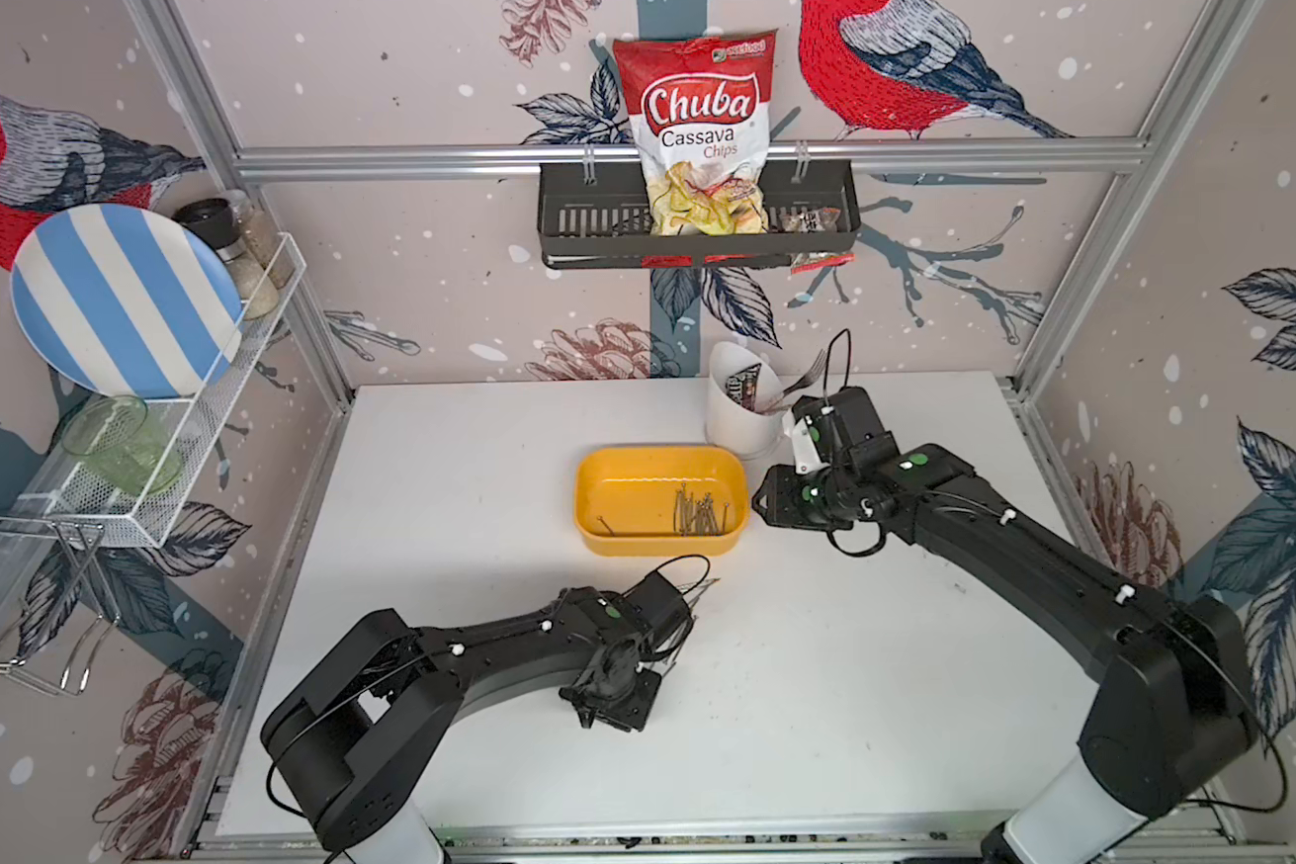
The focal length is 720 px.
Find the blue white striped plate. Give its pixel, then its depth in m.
(122, 301), 0.733 m
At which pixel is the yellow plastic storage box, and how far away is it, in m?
(633, 502), 1.079 m
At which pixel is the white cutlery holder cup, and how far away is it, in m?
(744, 415), 1.026 m
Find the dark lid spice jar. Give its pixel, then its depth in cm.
(215, 220), 80.9 cm
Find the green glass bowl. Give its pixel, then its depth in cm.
(118, 443), 68.4 cm
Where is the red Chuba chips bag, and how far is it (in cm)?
(699, 103), 81.3 cm
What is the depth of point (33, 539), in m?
0.624
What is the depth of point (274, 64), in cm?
89.1
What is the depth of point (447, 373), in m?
1.260
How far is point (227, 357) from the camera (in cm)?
80.3
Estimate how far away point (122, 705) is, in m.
0.787
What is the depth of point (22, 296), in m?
0.666
